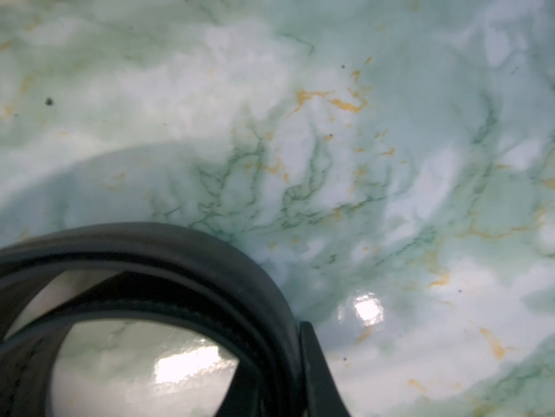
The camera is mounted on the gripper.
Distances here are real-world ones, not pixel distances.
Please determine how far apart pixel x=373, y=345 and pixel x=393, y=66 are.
10.9cm
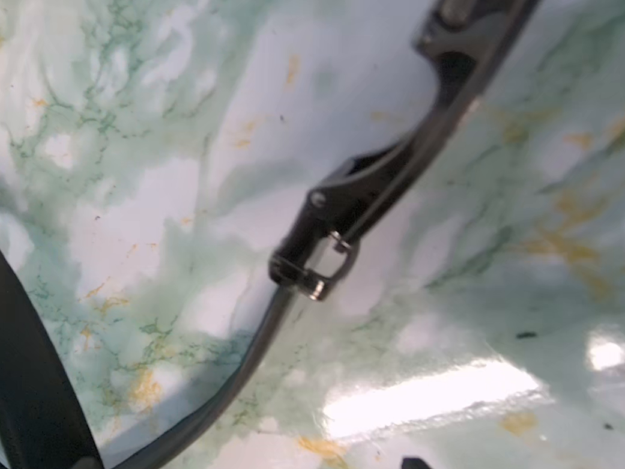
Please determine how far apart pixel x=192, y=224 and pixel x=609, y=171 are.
12.9cm
